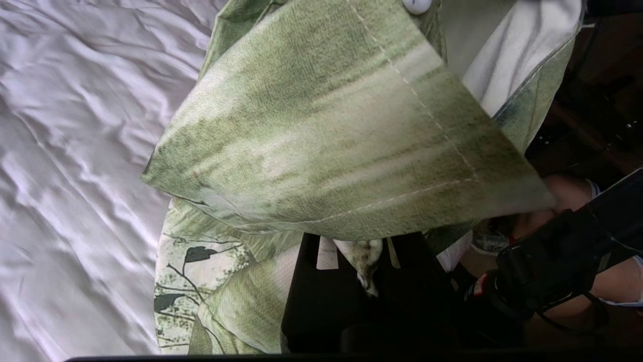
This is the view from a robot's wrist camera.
Please determine how far apart the point at (95, 116) and the person @ (573, 196) are. [m] Tell me briefly.
=> Roughly 1.313 meters.
Find how much deeper the person @ (573, 196) is than the point at (97, 176) in this image. [m] Tell me briefly.
=> Around 0.667 meters deeper.
Which is nearer to the camera, would you say: the point at (95, 116) or the point at (120, 236)? Answer in a sentence.
=> I'd say the point at (120, 236).
The point at (134, 323) or the point at (5, 87), which one's closer? Answer in a sentence.
=> The point at (134, 323) sits closer.
